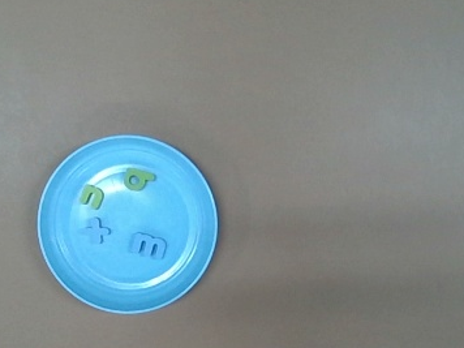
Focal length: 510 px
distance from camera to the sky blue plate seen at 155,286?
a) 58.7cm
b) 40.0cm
a)
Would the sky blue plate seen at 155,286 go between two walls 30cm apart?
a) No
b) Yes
b)
